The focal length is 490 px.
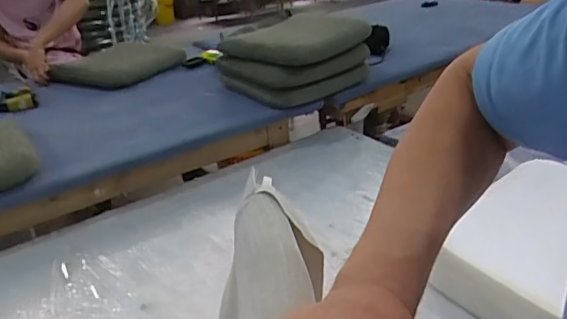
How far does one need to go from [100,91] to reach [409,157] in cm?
172.2

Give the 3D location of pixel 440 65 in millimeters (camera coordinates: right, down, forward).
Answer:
(675, -403, 2087)

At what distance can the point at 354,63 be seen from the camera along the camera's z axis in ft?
5.34

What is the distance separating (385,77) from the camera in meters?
1.80

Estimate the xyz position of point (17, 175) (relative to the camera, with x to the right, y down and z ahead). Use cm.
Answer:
(-69.1, 4.1, 126.1)

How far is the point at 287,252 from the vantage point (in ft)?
1.50

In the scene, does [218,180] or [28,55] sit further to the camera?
[28,55]

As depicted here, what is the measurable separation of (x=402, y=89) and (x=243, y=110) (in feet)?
2.11

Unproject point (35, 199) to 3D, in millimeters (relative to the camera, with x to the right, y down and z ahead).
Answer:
(-635, 103, 1246)

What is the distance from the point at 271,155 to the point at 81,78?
880mm

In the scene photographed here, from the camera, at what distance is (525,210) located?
0.86 metres

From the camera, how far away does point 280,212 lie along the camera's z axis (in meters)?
0.52

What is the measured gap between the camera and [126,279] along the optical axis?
3.572ft

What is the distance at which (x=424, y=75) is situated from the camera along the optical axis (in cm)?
193.6

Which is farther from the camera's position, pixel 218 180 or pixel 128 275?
pixel 218 180

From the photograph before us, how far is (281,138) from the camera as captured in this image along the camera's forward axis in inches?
64.37

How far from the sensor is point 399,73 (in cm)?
187.4

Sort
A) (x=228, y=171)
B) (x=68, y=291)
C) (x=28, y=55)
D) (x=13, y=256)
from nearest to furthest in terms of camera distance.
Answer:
(x=68, y=291)
(x=13, y=256)
(x=228, y=171)
(x=28, y=55)

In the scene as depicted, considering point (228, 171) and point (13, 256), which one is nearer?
point (13, 256)

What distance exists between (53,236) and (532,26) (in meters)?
1.22

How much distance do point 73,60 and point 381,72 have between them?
1.43 m

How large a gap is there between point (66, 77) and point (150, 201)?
2.639 feet

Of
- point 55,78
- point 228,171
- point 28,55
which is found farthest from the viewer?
point 28,55
